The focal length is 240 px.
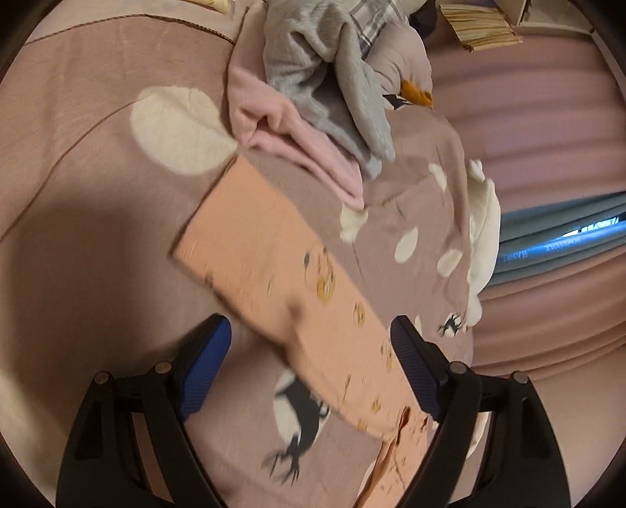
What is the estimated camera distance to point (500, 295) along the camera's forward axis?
42.39 inches

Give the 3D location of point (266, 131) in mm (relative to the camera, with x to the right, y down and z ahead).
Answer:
(-37, -96, 166)

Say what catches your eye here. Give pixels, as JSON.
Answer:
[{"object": "bedspread", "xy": [98, 164]}]

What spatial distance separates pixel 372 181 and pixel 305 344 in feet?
0.902

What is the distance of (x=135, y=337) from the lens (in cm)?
9.4

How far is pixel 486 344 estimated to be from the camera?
1199mm

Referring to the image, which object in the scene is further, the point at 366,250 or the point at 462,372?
the point at 366,250

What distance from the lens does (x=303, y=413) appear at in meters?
0.178

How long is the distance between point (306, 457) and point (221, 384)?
124 mm

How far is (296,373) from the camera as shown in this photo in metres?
0.182

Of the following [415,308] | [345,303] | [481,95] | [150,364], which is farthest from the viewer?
[481,95]

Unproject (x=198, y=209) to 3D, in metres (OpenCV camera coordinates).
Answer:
(-0.073, -0.029, 0.138)

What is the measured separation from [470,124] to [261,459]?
4.706 ft

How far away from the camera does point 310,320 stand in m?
0.206

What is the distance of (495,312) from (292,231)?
1.497 metres

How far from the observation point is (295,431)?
0.166 meters

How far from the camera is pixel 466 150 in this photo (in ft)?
3.225

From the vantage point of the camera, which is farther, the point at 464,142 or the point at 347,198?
the point at 464,142
